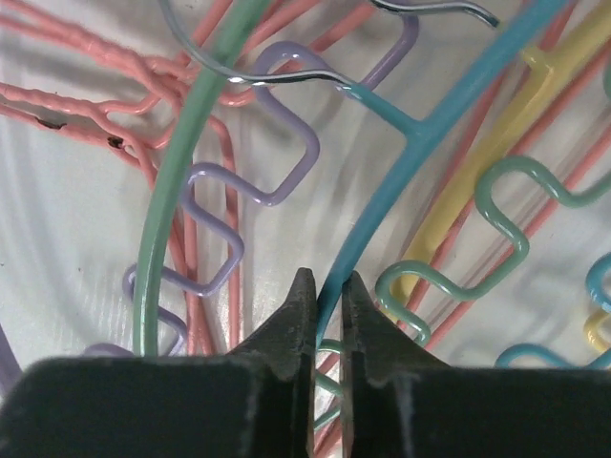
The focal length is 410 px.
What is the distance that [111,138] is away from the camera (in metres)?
0.163

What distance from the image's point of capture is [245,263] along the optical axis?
178 mm

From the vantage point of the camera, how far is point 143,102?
0.506ft

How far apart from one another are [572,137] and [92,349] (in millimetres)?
233

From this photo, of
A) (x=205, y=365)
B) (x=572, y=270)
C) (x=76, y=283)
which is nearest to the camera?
(x=205, y=365)

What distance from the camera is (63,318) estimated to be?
0.683 ft

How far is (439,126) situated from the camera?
12.9 cm

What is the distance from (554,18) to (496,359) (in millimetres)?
138

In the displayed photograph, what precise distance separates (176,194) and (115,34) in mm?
58

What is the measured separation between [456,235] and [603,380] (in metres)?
0.130

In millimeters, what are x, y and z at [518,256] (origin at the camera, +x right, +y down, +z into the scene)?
(81, 10, 151)

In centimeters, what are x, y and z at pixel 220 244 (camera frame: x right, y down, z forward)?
(-3.5, 0.7, 17.4)

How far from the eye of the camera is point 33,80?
0.158m

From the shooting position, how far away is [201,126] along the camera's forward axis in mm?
143

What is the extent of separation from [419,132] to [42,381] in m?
0.119

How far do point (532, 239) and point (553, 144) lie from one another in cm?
3.8

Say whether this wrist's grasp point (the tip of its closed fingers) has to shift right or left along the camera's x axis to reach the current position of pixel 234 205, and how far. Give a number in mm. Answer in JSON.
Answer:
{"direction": "left", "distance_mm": 38}

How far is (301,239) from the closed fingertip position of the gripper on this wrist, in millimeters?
26

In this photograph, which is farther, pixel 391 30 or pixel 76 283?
pixel 76 283

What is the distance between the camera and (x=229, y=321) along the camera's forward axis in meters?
0.190

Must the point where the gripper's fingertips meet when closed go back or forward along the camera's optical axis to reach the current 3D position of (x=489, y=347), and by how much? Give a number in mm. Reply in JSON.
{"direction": "forward", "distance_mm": 29}

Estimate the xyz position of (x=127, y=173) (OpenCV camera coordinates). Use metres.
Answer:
(-0.070, -0.022, 0.168)

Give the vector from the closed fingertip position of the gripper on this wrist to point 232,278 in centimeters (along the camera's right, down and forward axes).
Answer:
(-4.1, 0.4, 3.1)

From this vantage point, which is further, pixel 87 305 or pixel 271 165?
pixel 87 305

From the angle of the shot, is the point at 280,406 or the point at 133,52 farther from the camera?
the point at 133,52

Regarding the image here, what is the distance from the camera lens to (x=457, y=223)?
153 millimetres

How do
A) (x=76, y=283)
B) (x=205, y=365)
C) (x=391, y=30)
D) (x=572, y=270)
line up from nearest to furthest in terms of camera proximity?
(x=205, y=365), (x=391, y=30), (x=572, y=270), (x=76, y=283)
